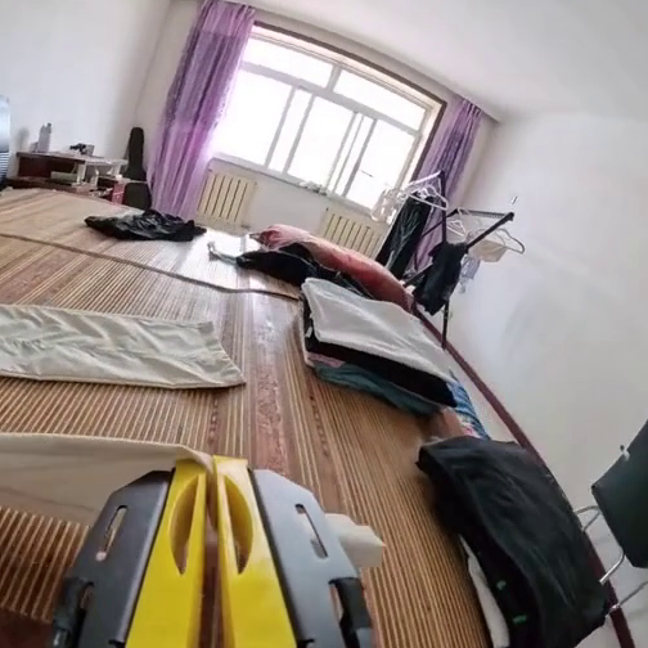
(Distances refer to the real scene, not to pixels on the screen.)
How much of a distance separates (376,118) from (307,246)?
11.243 feet

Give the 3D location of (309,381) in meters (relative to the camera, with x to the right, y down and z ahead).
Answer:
(-0.030, 0.118, 0.762)

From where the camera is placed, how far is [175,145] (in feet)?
11.608

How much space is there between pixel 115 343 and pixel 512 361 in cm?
300.5

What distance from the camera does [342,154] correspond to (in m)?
4.190

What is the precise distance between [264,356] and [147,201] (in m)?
3.472

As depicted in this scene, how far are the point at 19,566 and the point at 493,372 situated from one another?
3344mm

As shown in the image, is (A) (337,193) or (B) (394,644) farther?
(A) (337,193)

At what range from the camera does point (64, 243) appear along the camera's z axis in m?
0.942

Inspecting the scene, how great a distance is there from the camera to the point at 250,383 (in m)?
0.659

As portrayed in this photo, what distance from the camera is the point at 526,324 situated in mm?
2837

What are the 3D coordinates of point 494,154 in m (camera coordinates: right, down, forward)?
(2.000, -1.954, 3.883)

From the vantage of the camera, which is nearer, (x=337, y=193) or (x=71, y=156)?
(x=71, y=156)

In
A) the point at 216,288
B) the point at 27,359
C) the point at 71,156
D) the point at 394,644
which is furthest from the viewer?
the point at 71,156

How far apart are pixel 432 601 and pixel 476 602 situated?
9.2 cm

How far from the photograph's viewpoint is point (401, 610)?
0.357 m

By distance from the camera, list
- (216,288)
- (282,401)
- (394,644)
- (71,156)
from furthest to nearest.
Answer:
(71,156) > (216,288) > (282,401) > (394,644)

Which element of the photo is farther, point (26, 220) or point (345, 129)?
point (345, 129)

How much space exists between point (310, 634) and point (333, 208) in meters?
4.441

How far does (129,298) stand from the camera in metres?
0.784

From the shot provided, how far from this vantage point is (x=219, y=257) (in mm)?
1349

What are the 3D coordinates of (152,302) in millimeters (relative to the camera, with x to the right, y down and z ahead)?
(-405, -65, 811)

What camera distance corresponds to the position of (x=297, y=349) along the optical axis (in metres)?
0.872
